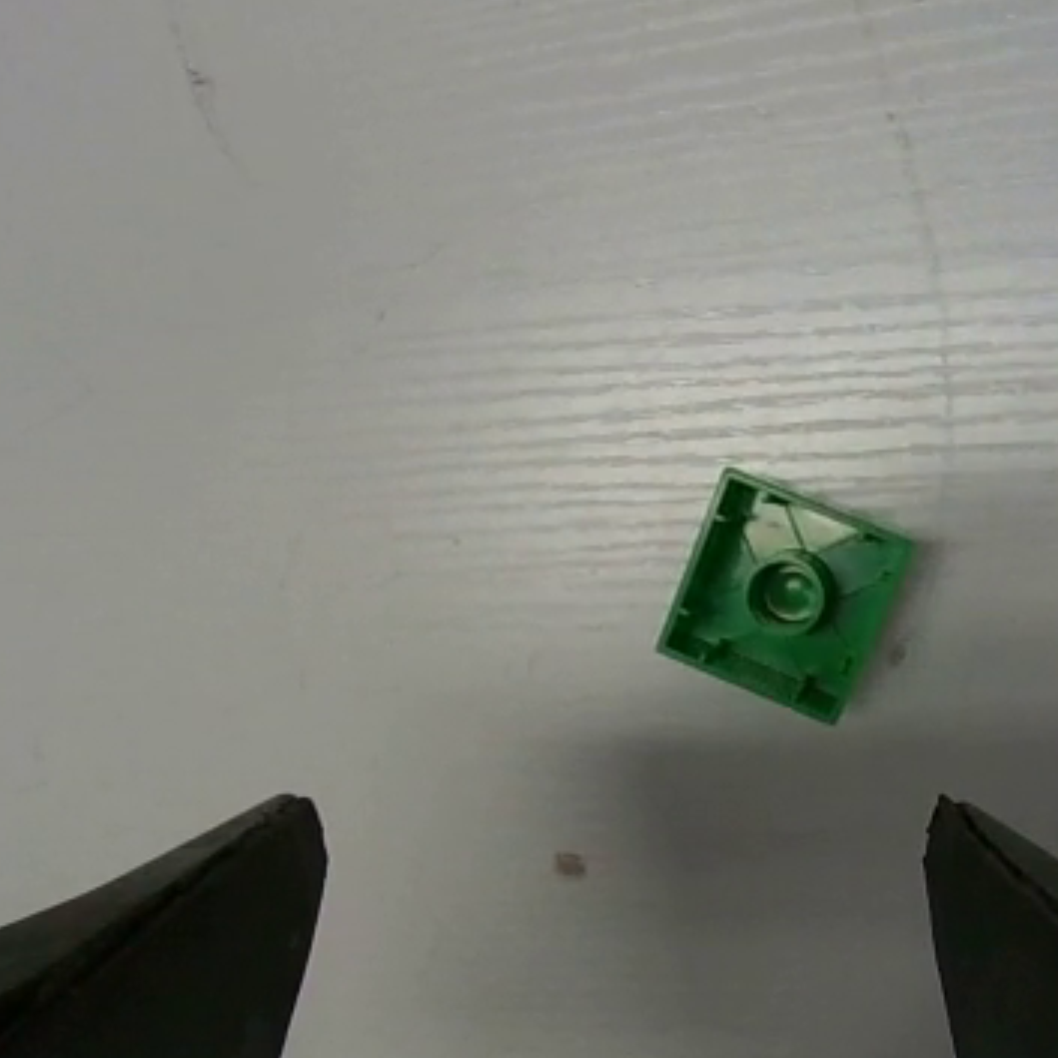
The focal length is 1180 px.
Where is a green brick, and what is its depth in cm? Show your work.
Position in the image: (786, 591)
Edge pixels: (691, 561), (878, 634)
Span in pixels = sqrt((878 - 691)^2 + (634 - 561)^2) = 201 px
Real span: about 3.2 cm
Depth = focal length * real span / span in pixels = 1180 * 3.2 / 201 = 18.8 cm
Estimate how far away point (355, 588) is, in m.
0.23
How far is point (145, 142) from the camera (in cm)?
21.9
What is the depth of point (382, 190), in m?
0.21
